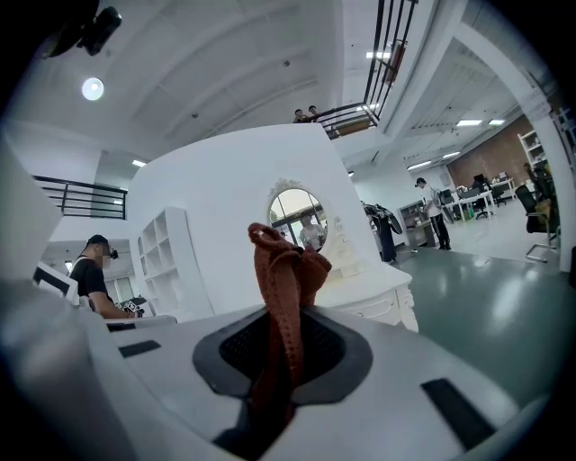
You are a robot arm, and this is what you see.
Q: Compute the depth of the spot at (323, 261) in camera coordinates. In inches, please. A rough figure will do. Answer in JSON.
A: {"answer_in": 4}
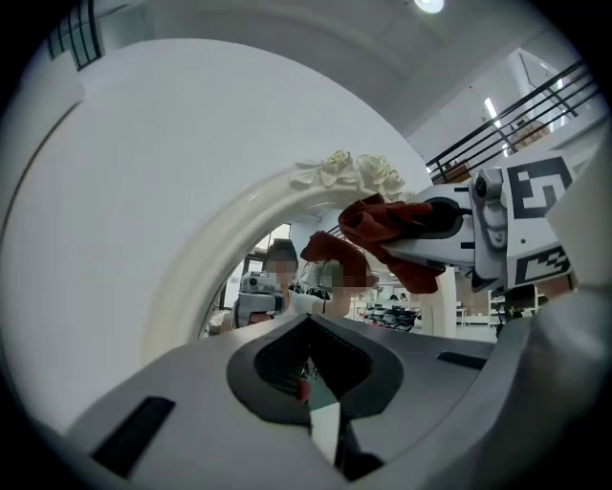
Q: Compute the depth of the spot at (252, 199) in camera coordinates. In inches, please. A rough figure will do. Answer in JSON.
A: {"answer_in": 5}
